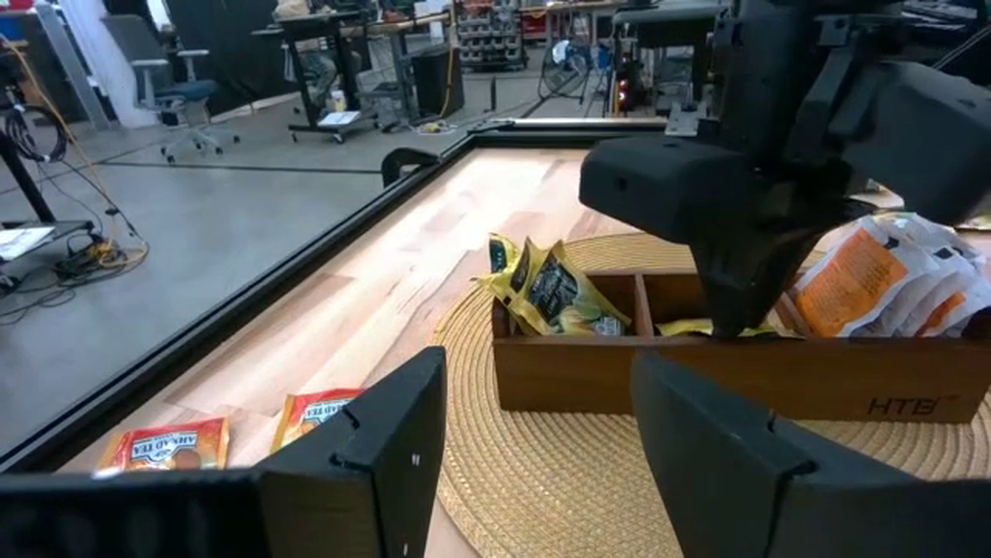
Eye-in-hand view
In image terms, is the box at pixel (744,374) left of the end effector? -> No
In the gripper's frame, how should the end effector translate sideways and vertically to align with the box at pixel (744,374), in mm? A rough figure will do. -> Move 110 millimetres to the right and 71 millimetres down.
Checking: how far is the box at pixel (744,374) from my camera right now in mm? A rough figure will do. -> 247 millimetres or so.
